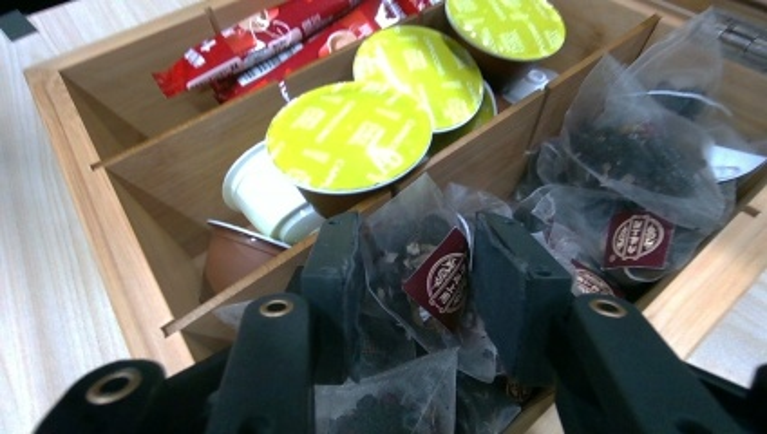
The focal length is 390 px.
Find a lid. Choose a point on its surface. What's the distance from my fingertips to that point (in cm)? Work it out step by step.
Where the fingertips would meet: pixel (413, 246), depth: about 11.2 cm
Lid: pixel (411, 58), depth: about 15.7 cm
Forward = object depth - fingertip depth = 15.7 - 11.2 = 4.5 cm
Right of the fingertips: about 0.3 cm
Down from the fingertips: about -7.2 cm
Straight-line distance = sqrt(forward^2 + right^2 + down^2) = sqrt(4.5^2 + 0.3^2 + (-7.2)^2) = 8.5 cm
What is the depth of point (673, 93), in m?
0.139
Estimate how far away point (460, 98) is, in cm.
15.3
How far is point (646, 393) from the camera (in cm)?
4.8
